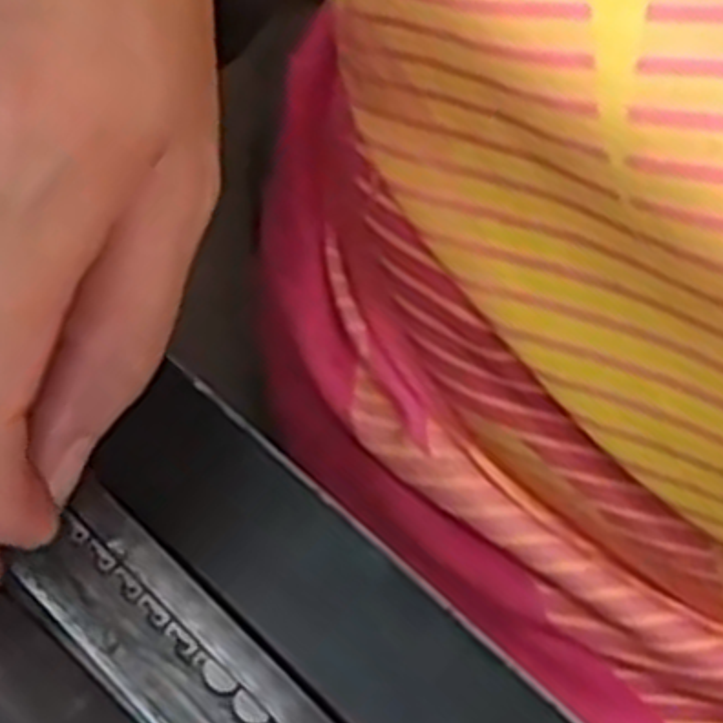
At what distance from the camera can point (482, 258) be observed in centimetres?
24.1

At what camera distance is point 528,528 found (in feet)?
0.992

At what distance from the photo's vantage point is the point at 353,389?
0.340 m

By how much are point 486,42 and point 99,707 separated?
0.133 meters

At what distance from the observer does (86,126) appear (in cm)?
19.3

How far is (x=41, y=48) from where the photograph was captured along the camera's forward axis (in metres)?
0.193

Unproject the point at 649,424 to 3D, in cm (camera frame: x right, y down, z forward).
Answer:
(4.7, 1.0, 22.7)

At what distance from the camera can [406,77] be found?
23.7cm

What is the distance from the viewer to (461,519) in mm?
308

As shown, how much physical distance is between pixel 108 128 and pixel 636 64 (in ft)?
0.248

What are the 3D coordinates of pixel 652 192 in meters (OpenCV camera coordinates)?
(0.041, -0.024, 0.195)

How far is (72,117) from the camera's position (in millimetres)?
192

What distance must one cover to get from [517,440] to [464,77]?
0.300 ft

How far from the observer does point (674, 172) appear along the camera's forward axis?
0.191 m

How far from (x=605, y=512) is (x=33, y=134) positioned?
14.8 cm

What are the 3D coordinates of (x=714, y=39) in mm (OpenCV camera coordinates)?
(46, -42, 183)
